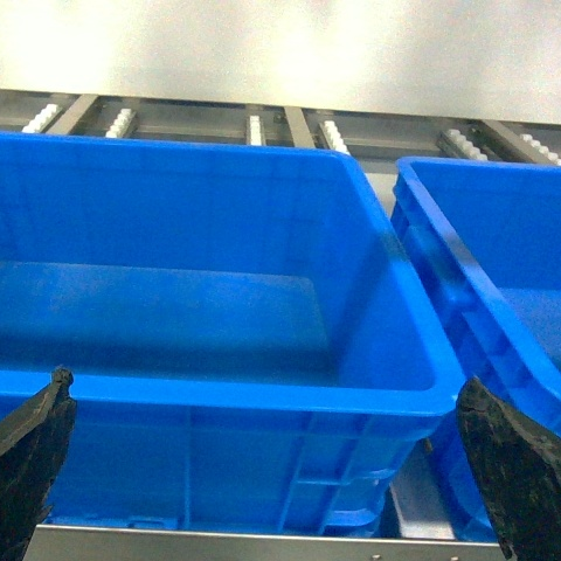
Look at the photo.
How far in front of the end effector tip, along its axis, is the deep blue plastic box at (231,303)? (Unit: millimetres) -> 373mm
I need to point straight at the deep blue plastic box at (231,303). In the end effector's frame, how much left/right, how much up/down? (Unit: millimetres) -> 5mm left; 201mm down
